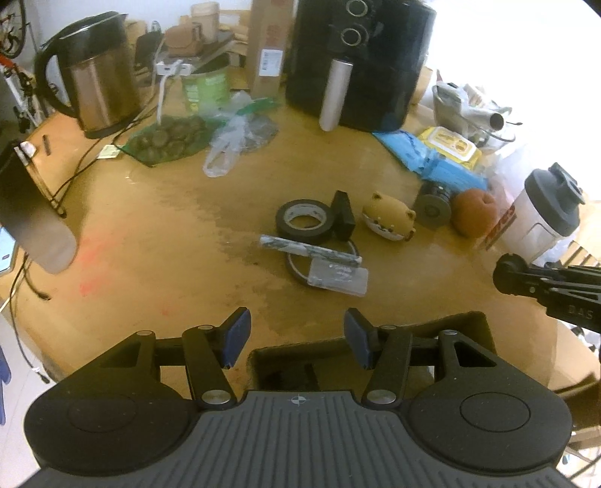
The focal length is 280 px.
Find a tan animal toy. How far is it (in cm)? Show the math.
Position in the image: (391, 222)
Opposite edges: (380, 236), (399, 200)
Span in the image = √((399 − 380)² + (236 − 200)²) = 41 px
Real span ≈ 5.2 cm
Depth = focal length × real span ÷ span in the image = 280 × 5.2 ÷ 41 = 35.5 cm
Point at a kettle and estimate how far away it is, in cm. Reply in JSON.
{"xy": [94, 75], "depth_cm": 34.9}
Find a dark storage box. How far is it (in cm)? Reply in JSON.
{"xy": [470, 323], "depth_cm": 24.6}
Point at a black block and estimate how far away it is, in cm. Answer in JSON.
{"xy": [343, 214], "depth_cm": 33.0}
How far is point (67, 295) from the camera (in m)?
0.272
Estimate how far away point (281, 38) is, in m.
0.413
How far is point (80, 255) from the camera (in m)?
0.306
